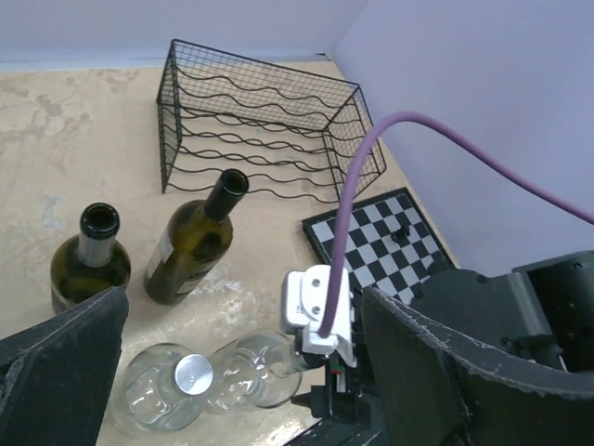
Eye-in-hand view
Say whether the spot at pixel [81, 316] is located less than 2 inches from the camera that shot this. Return a boolean. Answer: false
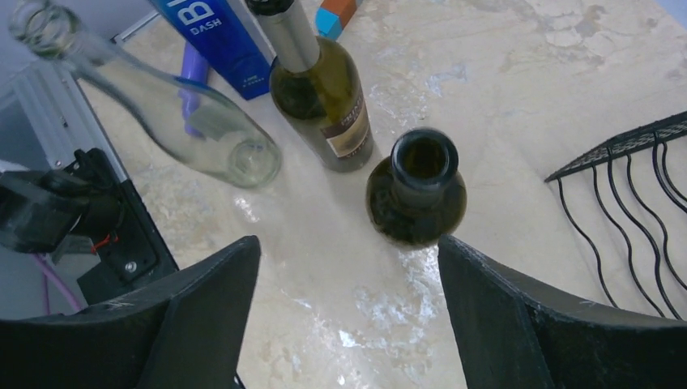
Say whether the spot at pixel [257, 113] is located less than 30 inches from the camera that shot this. Return a boolean. Answer: true
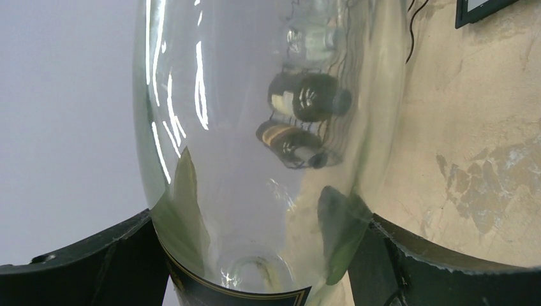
Say whether the spot at pixel [446, 132] is located less than 9 inches from the camera that shot this. Return a boolean. Answer: false
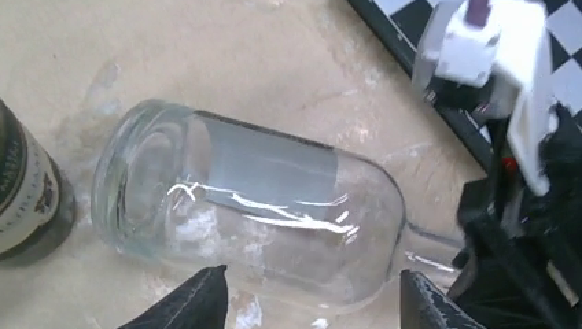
Say whether the spot at pixel [481, 191] is located less than 19 inches from the camera that shot this. Return a boolean. Answer: true
